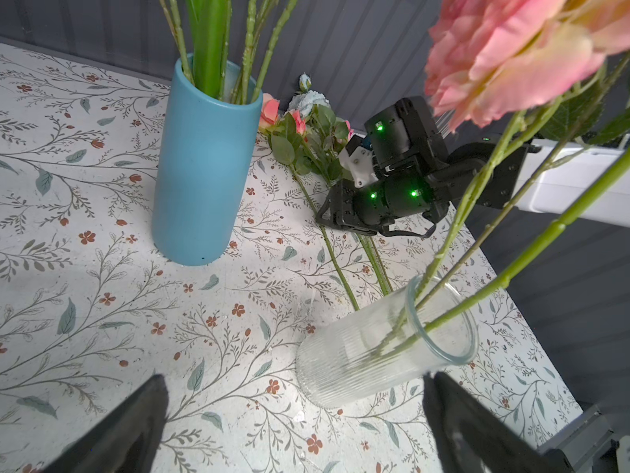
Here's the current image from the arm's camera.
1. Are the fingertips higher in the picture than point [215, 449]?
Yes.
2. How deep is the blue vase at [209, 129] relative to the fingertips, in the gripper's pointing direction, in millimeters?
Approx. 163 mm.
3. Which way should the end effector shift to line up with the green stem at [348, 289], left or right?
Right.
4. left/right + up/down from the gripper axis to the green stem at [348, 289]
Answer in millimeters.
88 mm right, then 181 mm down.
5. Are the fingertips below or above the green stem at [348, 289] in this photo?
Below.
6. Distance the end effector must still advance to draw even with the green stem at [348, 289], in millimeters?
Approx. 292 mm.
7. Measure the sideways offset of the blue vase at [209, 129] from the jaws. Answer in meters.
0.067 m left.
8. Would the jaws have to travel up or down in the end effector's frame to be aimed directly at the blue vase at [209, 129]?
Up.
